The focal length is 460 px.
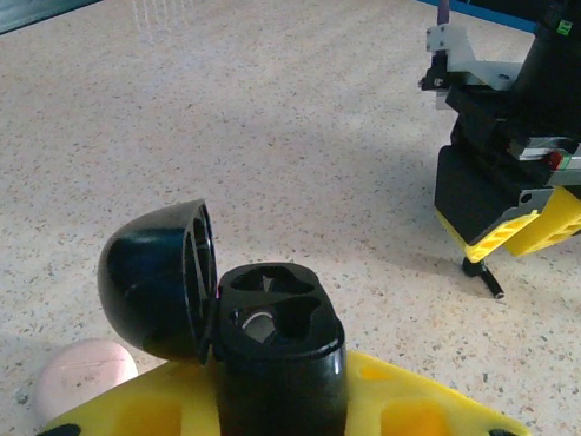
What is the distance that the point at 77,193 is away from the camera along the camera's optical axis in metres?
0.341

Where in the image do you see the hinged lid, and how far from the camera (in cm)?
(153, 292), 6.2 cm

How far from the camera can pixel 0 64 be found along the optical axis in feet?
1.560

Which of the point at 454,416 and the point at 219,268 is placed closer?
the point at 454,416

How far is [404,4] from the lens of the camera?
62.7 centimetres

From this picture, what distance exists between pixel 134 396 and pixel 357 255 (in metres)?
0.253

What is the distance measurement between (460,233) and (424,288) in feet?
0.163

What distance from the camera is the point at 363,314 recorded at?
10.95 inches

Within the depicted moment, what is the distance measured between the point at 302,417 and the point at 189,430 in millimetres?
15

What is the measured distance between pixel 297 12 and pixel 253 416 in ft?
2.009

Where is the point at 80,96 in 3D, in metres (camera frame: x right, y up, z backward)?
(-0.204, 0.119, -0.437)

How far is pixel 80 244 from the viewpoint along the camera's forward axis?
0.307 meters

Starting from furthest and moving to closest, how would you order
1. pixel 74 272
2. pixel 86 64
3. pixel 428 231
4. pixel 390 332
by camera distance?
pixel 86 64 > pixel 428 231 > pixel 74 272 > pixel 390 332

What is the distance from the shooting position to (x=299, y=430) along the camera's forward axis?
0.062m

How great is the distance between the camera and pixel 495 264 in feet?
1.014

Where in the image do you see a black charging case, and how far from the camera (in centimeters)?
(279, 398), 6.0 centimeters

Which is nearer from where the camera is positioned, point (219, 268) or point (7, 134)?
point (219, 268)

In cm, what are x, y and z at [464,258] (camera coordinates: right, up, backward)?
(11.4, -2.7, -30.4)

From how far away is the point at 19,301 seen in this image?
0.898ft
